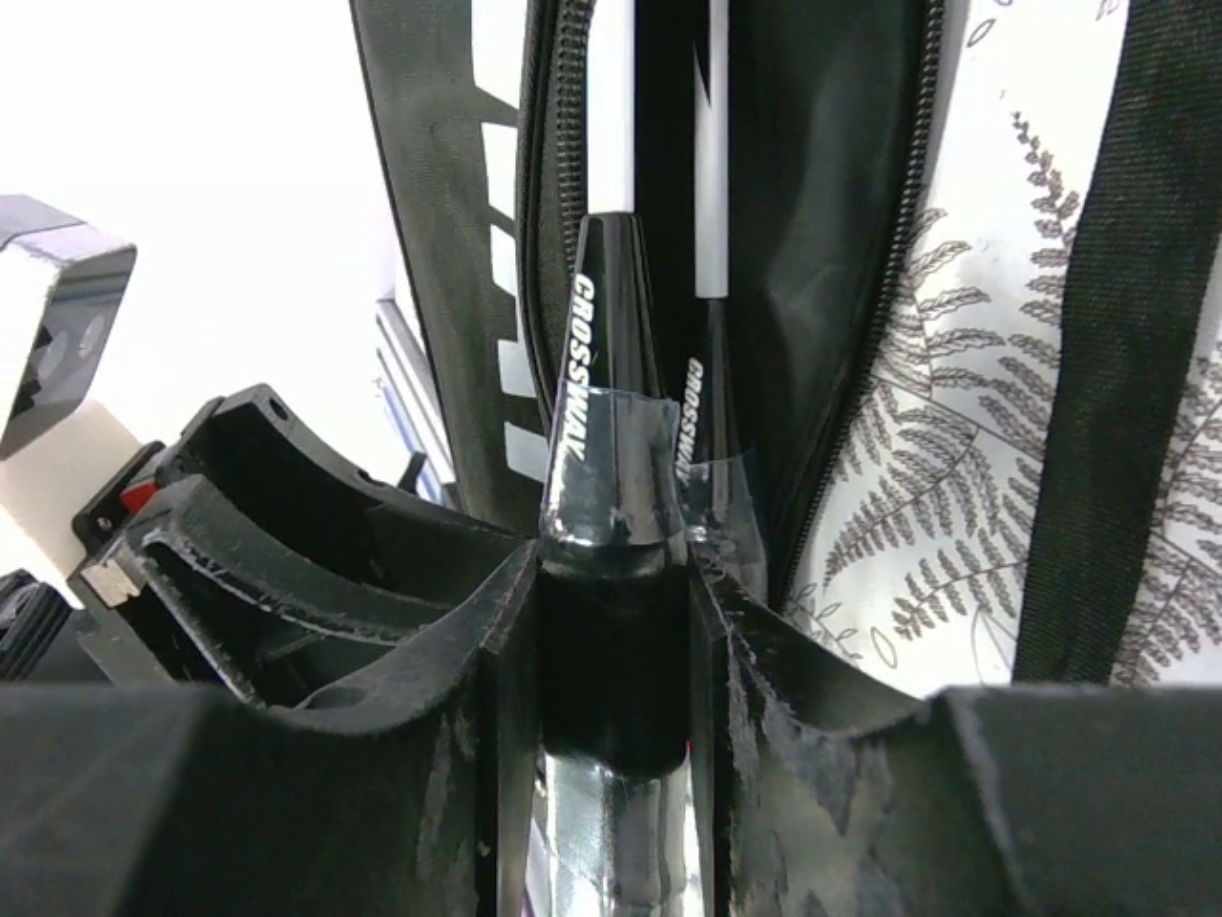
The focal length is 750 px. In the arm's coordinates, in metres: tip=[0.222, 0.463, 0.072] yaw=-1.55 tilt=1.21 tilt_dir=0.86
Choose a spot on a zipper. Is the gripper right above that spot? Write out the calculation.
Zipper: pixel (808, 486)
Going straight down, the gripper lands at: (806, 531)
Gap right in the picture ≈ 0.000 m
Gap up in the picture ≈ 0.010 m
Picture right, in the arm's axes = (cos(yaw), sin(yaw)) = (cos(-1.55), sin(-1.55)) = (0.021, -1.000)
Picture up, in the arm's axes = (-sin(yaw), cos(yaw)) = (1.000, 0.021)
Move = gap right * picture right + gap up * picture up = 0.000 * (0.021, -1.000) + 0.010 * (1.000, 0.021) = (0.010, 0.000) m
Target = tip + move = (0.222, 0.463) + (0.010, 0.000) = (0.232, 0.463) m
Length of the move = sqrt(0.010^2 + 0.000^2) = 0.010 m
Lined up (within 0.02 m)? 0.010 < 0.02, so yes
